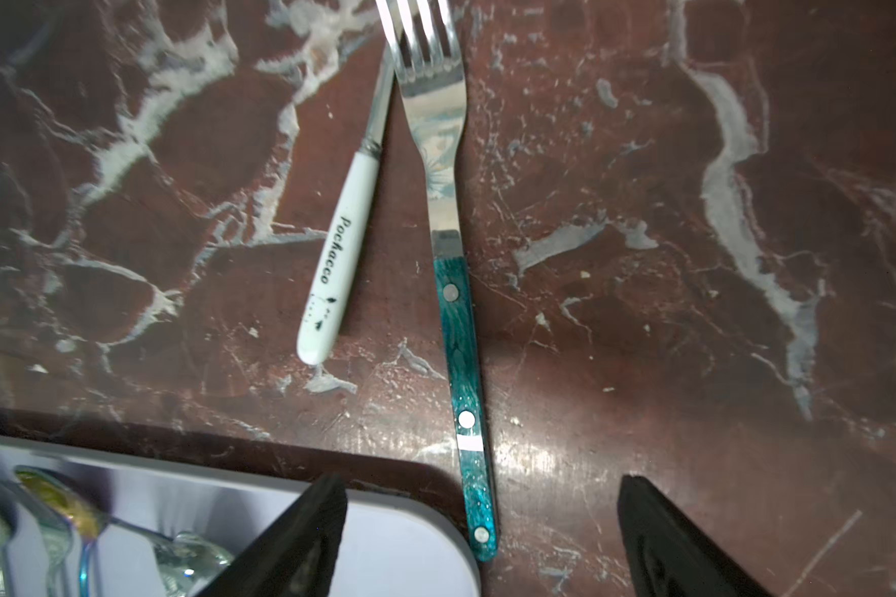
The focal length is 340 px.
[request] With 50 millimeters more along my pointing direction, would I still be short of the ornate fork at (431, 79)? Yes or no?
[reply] Yes.
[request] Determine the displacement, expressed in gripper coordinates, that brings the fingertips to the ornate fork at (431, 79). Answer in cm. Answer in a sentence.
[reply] The TCP reaches the ornate fork at (431, 79) after a tool-frame translation of 1.8 centimeters left, 9.9 centimeters up and 8.0 centimeters forward.
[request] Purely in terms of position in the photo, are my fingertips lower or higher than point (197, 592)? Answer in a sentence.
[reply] In the photo, the fingertips appear higher than point (197, 592).
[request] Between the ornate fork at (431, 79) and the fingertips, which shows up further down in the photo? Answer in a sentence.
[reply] The fingertips are further down in the photo.
